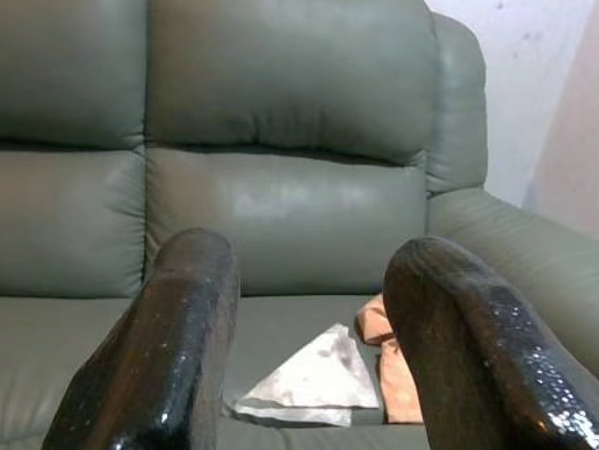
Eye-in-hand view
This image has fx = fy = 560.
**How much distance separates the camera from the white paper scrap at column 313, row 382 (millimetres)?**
about 755 mm

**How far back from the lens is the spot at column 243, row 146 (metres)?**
about 0.971 m

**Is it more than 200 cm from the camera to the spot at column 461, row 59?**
no

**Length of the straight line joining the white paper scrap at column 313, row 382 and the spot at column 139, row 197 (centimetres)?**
about 42.0 cm

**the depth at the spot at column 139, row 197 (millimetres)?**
about 912 mm

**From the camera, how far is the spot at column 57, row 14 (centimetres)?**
about 82.5 cm

